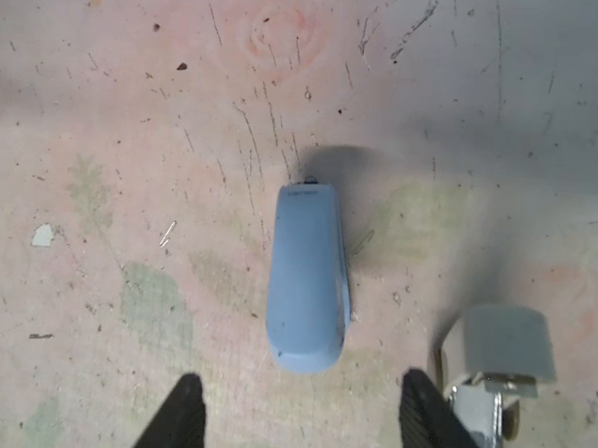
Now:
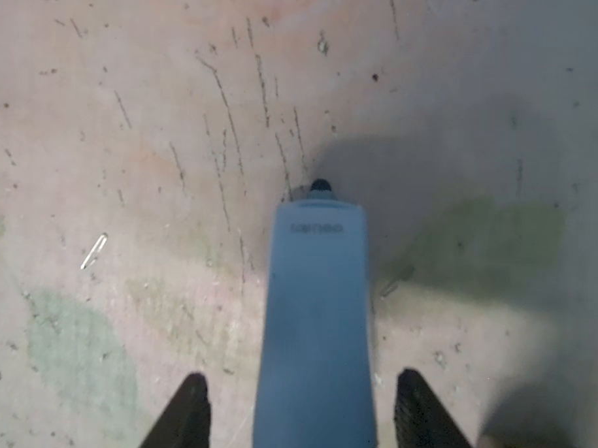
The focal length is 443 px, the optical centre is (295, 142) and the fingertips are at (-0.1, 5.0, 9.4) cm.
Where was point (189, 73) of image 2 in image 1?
[229, 116]
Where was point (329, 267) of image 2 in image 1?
[310, 213]
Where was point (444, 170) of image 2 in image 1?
[386, 166]
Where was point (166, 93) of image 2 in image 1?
[215, 128]
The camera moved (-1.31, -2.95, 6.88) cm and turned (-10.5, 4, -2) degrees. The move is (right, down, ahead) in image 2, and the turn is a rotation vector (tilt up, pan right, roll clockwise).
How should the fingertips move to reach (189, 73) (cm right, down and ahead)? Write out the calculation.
Match in image 1: (229, 116)
Lens distortion: small
With the camera's turn undone = (229, 116) rotated by (10.5, -4, 2) degrees = (197, 29)
Disparity in y = 29 − 73 = -44 px
Pixels from centre = 29 − 142 = -113 px
Depth = (focal length × move down − pixels from centre × move ahead) / disparity = (443 × (-2.95) − (-113) × 6.88) / (-44) = (-1306.85 − (-777.44)) / (-44) = -529.41 / (-44) = 12.0 cm
Right of the camera = (x − centre x) × depth / focal length = (189 − 295) × 12.0 / 443 = -2.9 cm
Down from the camera = (y − centre y) × depth / focal length = (73 − 142) × 12.0 / 443 = -1.9 cm
Offset = (right, down, depth) − fingertips = (-2.9, -1.9, 12.0) − (-0.1, 5.0, 9.4) = (-2.8, -6.9, 2.6) cm
Would the fingertips close on that exact spot? no
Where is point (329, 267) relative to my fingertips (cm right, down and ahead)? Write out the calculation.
Match in image 1: (310, 213)
Lens distortion: small
With the camera's turn undone = (310, 213) rotated by (10.5, -4, 2) degrees = (278, 131)
Disparity in y = 131 − 267 = -136 px
Pixels from centre = 131 − 142 = -11 px
Depth = (focal length × move down − pixels from centre × move ahead) / disparity = (443 × (-2.95) − (-11) × 6.88) / (-136) = (-1306.85 − (-75.68)) / (-136) = -1231.17 / (-136) = 9.1 cm
Right of the camera ≈ 0.7 cm
Down from the camera ≈ 2.4 cm
Offset = (right, down, depth) − fingertips = (0.7, 2.4, 9.1) − (-0.1, 5.0, 9.4) = (0.8, -2.6, -0.3) cm
Would the fingertips close on that exact spot? no
